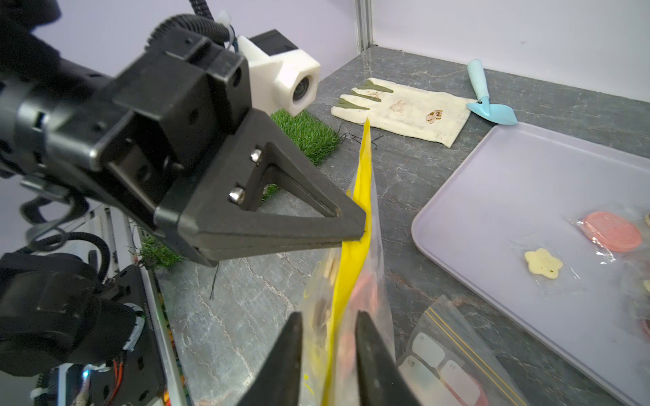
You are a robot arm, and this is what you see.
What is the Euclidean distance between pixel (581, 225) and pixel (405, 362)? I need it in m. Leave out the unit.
0.253

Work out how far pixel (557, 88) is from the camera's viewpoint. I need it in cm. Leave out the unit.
40.5

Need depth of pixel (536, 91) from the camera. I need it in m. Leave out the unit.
0.412

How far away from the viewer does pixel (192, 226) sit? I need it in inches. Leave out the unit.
3.1

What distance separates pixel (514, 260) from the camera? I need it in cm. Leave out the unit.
25.6

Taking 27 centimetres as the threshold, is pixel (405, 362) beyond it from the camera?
no

